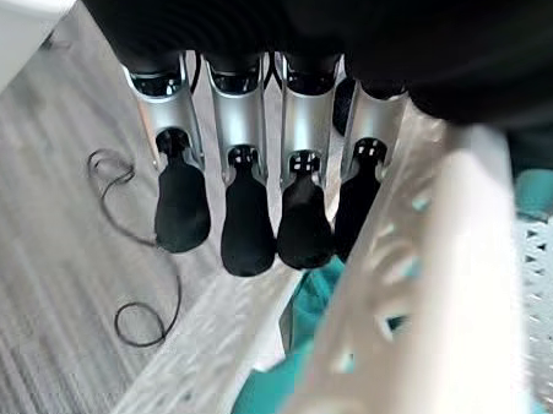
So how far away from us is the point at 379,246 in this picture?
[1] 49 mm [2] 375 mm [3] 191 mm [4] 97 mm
[4]
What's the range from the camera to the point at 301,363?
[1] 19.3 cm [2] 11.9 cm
[2]
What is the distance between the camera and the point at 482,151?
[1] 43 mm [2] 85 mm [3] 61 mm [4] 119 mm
[2]
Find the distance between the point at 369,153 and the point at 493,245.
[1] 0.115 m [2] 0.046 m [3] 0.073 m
[2]
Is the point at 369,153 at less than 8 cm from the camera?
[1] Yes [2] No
[2]
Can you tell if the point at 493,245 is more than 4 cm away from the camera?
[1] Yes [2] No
[1]
